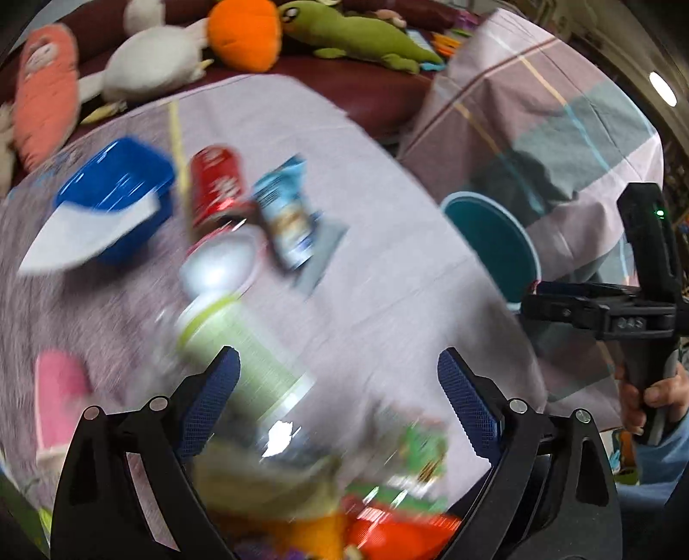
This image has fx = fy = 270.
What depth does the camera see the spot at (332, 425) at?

Its depth is about 173 mm.

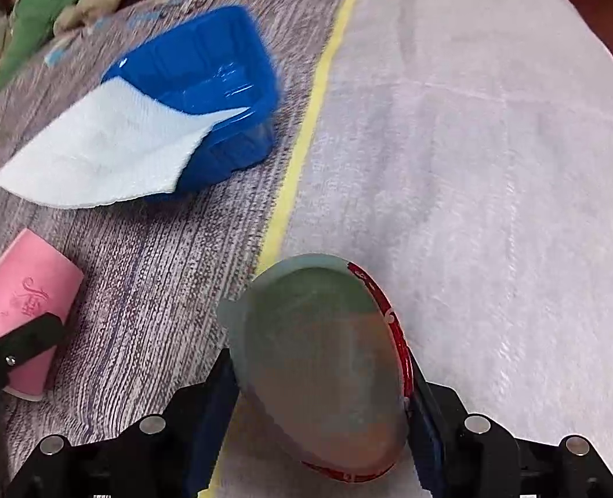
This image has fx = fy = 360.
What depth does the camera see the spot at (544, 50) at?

Its depth is about 211 mm.

